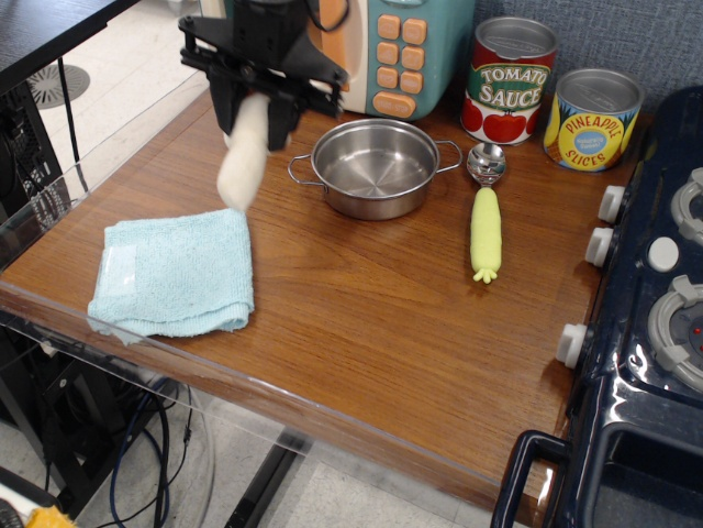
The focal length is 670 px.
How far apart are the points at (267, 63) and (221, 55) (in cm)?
3.4
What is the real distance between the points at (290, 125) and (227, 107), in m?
0.041
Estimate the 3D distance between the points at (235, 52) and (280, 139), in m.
0.060
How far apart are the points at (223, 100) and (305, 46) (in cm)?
5.9
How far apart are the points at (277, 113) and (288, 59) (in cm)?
3.3
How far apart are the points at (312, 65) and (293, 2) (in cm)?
4.5
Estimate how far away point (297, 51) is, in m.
0.382
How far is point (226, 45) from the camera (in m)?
0.376
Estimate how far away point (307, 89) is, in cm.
39.2
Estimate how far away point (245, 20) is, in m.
0.353
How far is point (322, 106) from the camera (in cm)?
39.1
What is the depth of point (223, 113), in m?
0.411
